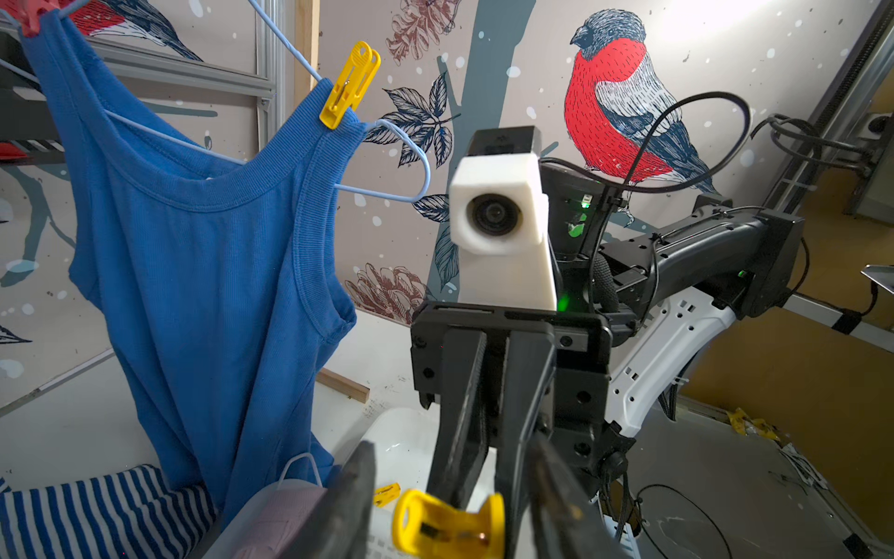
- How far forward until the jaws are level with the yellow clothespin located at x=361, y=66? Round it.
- 7 in
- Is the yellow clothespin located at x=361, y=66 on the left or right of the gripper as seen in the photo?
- left
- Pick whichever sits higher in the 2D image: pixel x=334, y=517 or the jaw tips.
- the jaw tips
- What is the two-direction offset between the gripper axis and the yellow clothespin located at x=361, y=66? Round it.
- left by 2 in, up by 4 in
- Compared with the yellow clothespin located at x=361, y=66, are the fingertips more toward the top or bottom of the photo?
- bottom
